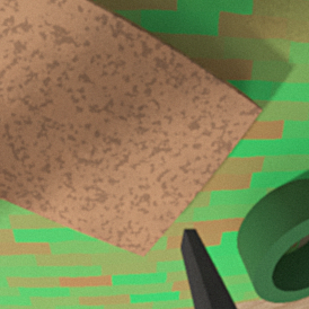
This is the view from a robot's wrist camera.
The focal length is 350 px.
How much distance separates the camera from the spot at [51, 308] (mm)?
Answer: 328 mm
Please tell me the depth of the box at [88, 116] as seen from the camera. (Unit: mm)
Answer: 206 mm
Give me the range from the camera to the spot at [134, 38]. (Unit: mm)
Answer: 188 mm
